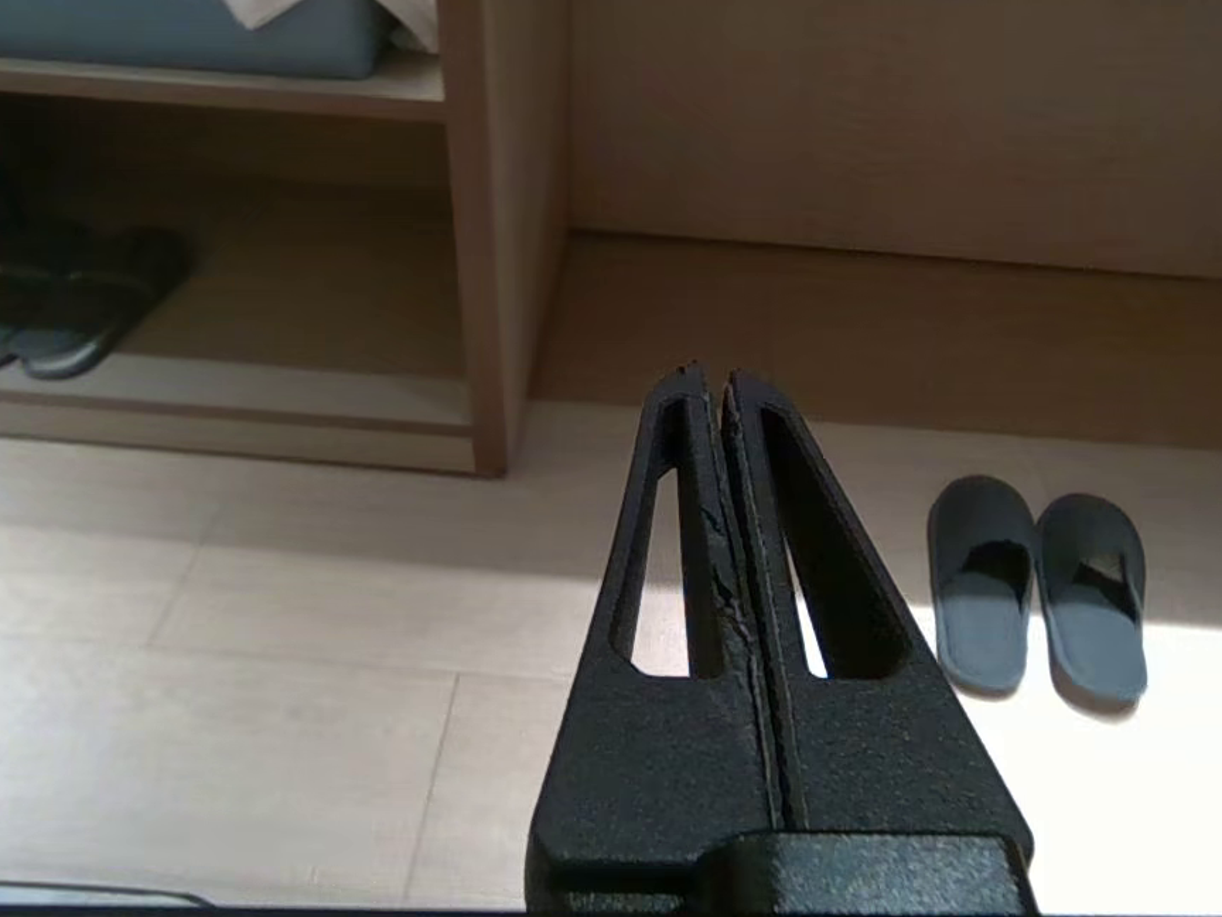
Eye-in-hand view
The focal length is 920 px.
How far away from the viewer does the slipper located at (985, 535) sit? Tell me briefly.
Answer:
Looks like 91.3cm.
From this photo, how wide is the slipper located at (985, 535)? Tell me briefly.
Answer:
The slipper located at (985, 535): about 9.5cm.
